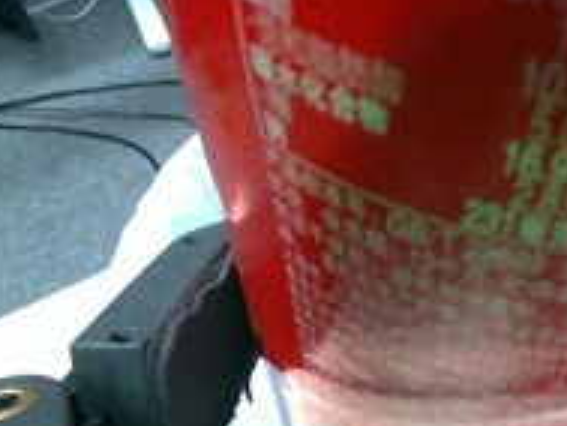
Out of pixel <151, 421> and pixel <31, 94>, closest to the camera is pixel <151, 421>.
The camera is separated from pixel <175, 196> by 0.279 m.
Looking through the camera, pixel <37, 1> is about 2.071 m away.
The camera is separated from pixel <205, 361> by 0.082 m.
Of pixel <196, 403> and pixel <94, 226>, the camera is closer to pixel <196, 403>.
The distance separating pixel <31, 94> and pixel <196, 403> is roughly 1.850 m.
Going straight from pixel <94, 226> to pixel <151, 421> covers 1.464 m.
